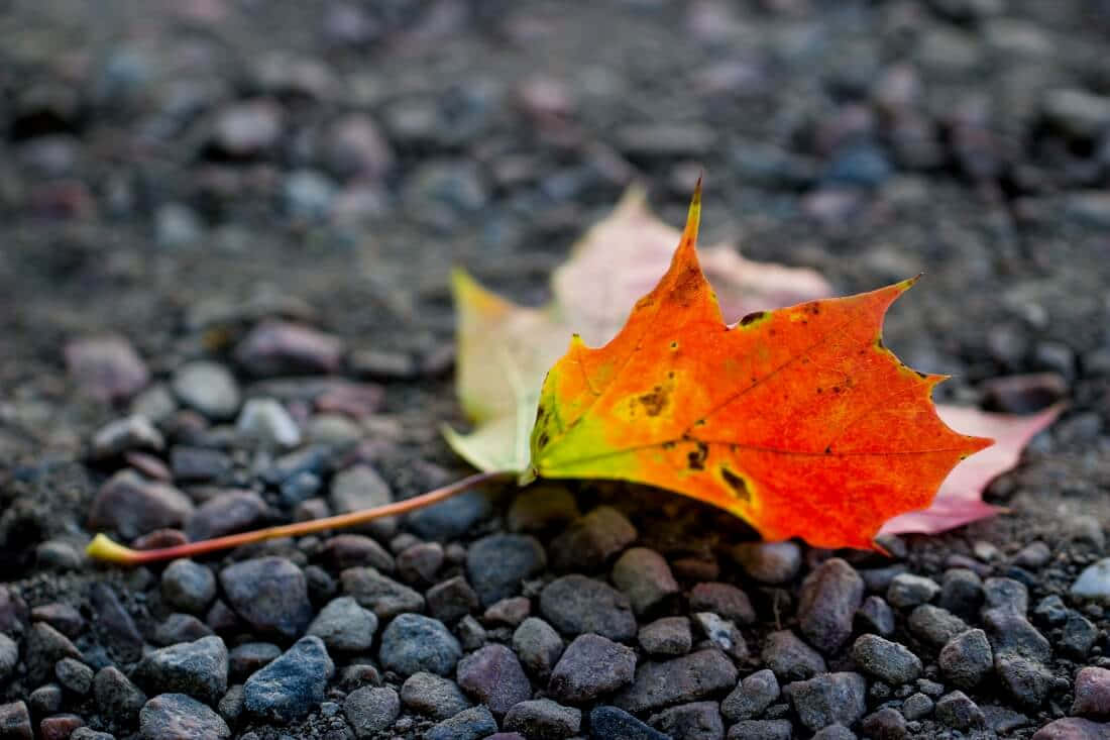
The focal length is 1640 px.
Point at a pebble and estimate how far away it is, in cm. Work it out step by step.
Location: (677, 681)
Edge pixels: (614, 700), (734, 665)
Size in pixels = √((734 - 614)² + (700 - 665)²) = 125 px
Real size ≈ 2.4 cm
Distance from the camera = focal length · real size / size in pixels = 1640 · 2.4 / 125 = 31.5 cm
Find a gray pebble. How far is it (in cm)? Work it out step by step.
Location: (587, 608)
Edge pixels: (540, 594), (635, 622)
Size in pixels = √((635 - 540)² + (622 - 594)²) = 99 px
Real size ≈ 2.0 cm
Distance from the camera = focal length · real size / size in pixels = 1640 · 2.0 / 99 = 33.1 cm
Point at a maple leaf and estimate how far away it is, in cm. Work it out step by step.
Location: (752, 411)
Edge pixels: (548, 378), (985, 444)
Size in pixels = √((985 - 548)² + (444 - 378)²) = 442 px
Real size ≈ 8.6 cm
Distance from the camera = focal length · real size / size in pixels = 1640 · 8.6 / 442 = 31.9 cm
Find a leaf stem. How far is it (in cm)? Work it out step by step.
Location: (299, 528)
Edge pixels: (89, 554), (509, 478)
Size in pixels = √((509 - 89)² + (554 - 478)²) = 427 px
Real size ≈ 8.9 cm
Distance from the camera = focal length · real size / size in pixels = 1640 · 8.9 / 427 = 34.2 cm
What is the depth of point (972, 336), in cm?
41.8
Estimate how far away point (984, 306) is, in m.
0.430
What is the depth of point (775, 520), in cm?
32.8
